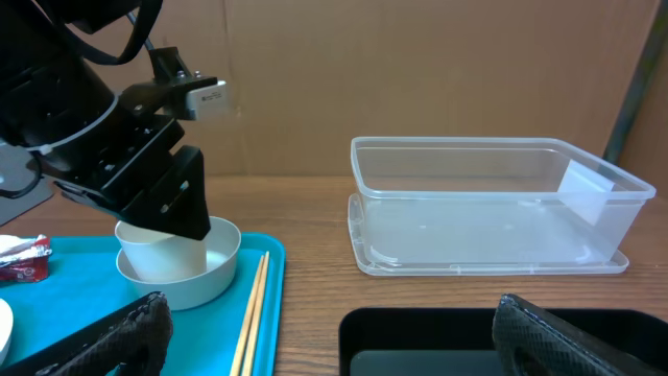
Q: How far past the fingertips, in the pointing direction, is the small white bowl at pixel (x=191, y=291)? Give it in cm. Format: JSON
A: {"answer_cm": 17.8}
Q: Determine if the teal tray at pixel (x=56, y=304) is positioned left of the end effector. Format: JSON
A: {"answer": true}
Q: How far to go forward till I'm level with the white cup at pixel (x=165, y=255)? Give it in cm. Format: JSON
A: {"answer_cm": 17.5}
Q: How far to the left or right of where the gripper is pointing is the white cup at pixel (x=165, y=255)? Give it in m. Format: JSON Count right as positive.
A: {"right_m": -0.149}
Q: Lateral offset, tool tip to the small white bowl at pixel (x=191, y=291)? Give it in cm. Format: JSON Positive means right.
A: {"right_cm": -13.4}
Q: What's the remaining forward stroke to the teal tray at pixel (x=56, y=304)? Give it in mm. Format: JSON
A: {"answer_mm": 185}
